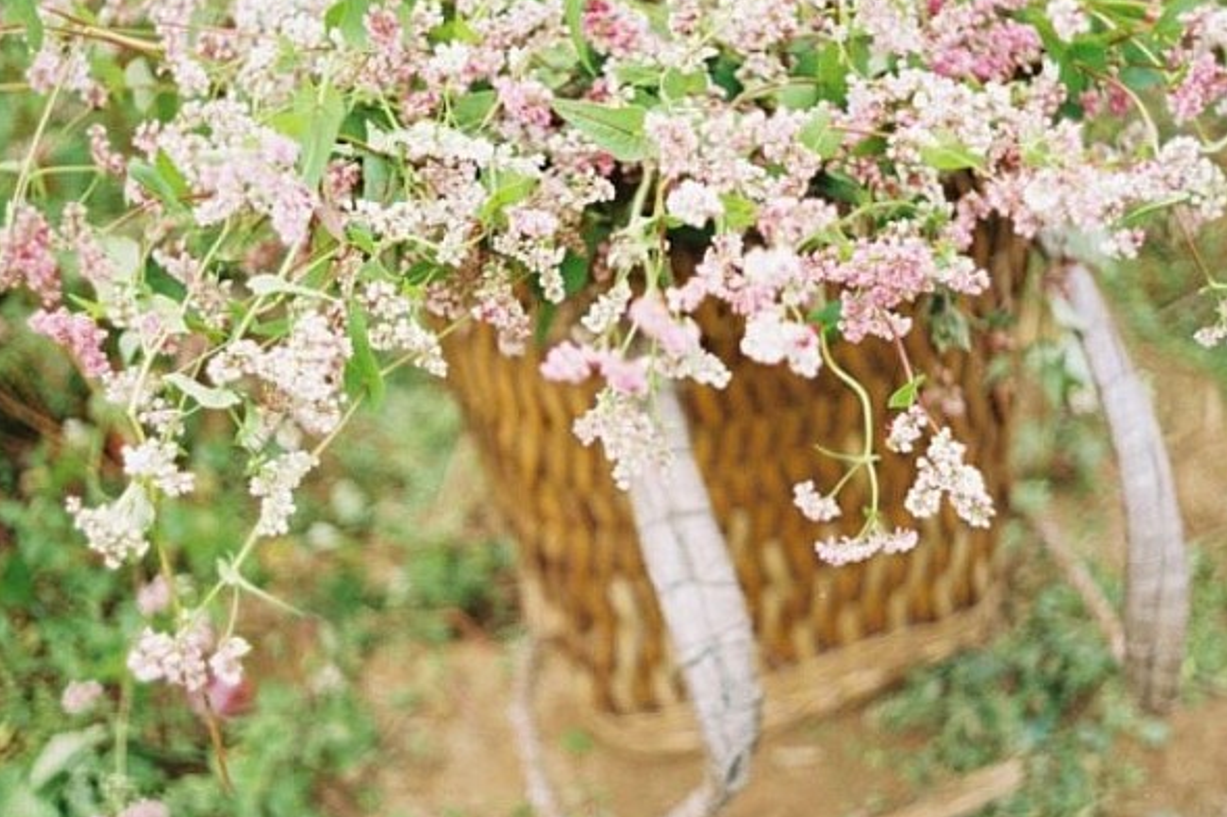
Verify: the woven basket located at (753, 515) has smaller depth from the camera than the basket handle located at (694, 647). No.
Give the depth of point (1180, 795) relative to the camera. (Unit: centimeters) Close to 144.6 cm.
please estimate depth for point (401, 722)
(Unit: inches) Approximately 62.7 in.
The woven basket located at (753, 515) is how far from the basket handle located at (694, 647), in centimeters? Best guess: 23.9 cm.
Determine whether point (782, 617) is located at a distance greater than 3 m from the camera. No.
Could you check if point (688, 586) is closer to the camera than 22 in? No.
